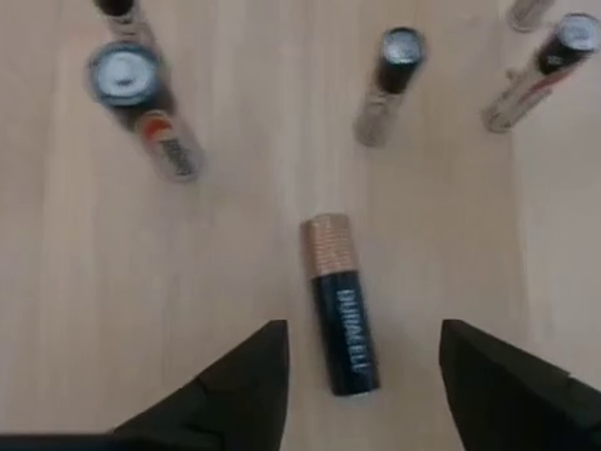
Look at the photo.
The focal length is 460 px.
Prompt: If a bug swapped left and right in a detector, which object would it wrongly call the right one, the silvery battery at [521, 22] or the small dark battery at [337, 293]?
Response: The small dark battery

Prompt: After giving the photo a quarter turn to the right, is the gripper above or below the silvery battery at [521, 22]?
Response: Above

